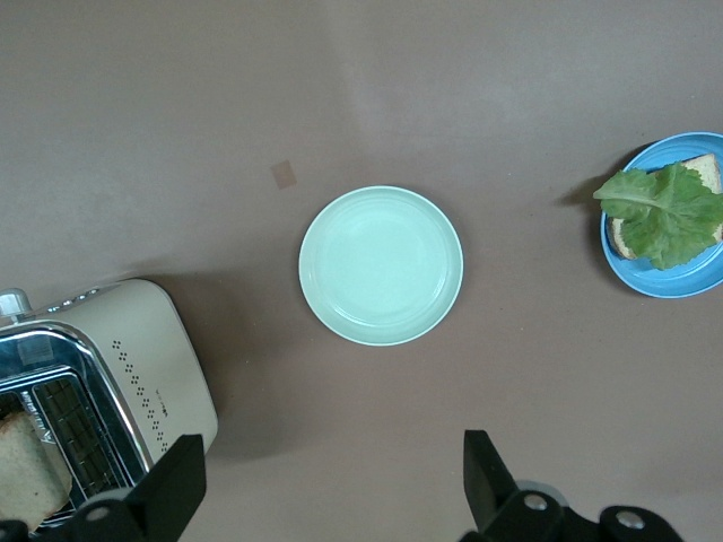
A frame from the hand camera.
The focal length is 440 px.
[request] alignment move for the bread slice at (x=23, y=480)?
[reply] 0.305 m to the left / 0.147 m down
